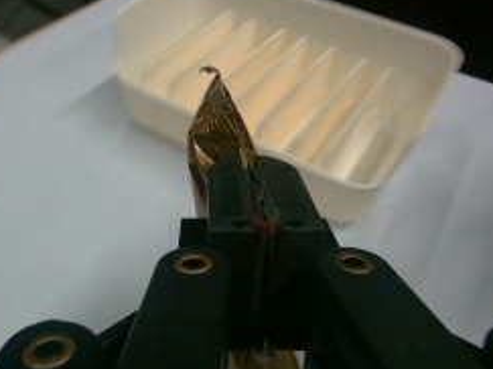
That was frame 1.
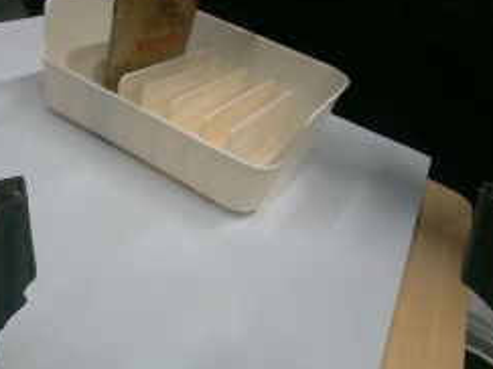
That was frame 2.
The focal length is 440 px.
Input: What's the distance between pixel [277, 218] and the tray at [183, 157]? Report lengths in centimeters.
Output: 8.8
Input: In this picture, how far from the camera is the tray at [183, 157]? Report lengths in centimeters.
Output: 32.1
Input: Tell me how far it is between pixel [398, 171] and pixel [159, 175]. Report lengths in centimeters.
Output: 26.5
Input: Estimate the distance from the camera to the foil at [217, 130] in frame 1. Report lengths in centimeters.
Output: 13.0
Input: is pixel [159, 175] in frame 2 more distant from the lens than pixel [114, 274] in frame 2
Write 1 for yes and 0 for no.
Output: 1
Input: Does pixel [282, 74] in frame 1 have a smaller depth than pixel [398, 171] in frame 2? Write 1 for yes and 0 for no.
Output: 1
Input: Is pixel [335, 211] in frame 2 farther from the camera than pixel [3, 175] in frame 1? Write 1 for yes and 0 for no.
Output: 1
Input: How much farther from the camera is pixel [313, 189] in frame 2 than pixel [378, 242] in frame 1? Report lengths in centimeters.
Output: 7.6
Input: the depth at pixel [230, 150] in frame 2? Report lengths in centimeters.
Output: 32.5
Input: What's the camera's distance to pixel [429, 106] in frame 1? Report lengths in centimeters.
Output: 29.4
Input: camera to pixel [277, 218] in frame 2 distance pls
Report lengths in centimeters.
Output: 34.9
